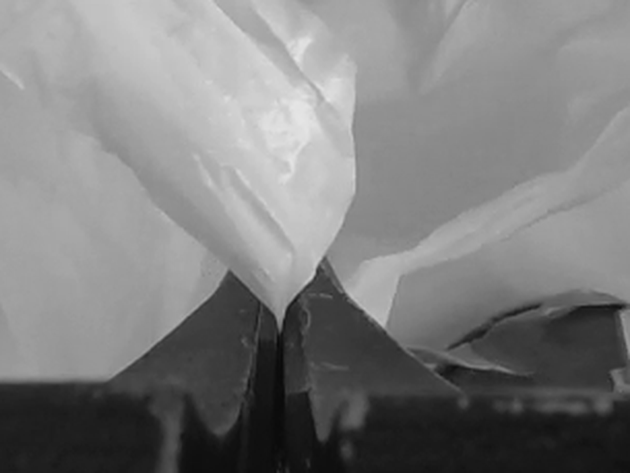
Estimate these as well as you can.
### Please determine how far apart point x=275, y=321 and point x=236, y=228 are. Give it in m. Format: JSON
{"answer_m": 0.016}

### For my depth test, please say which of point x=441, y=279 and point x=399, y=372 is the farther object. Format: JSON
{"answer": "point x=441, y=279"}

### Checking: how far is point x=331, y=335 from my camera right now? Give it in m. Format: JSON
{"answer_m": 0.094}

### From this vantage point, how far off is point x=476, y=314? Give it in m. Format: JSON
{"answer_m": 0.374}

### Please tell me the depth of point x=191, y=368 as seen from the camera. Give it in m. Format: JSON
{"answer_m": 0.084}

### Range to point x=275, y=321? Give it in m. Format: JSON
{"answer_m": 0.100}

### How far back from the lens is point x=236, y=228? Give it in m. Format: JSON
{"answer_m": 0.110}

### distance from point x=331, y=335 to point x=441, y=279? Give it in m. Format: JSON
{"answer_m": 0.285}

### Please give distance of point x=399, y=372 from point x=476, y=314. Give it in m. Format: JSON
{"answer_m": 0.299}

